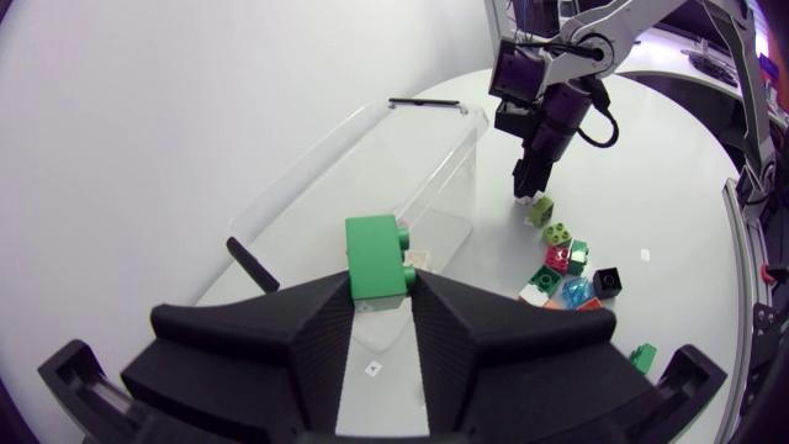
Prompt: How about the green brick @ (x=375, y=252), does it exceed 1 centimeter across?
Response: Yes

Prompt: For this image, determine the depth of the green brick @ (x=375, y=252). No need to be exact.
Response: That's 10 centimeters.

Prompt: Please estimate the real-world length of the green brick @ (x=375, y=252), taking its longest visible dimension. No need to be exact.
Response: Maybe 3 centimeters.

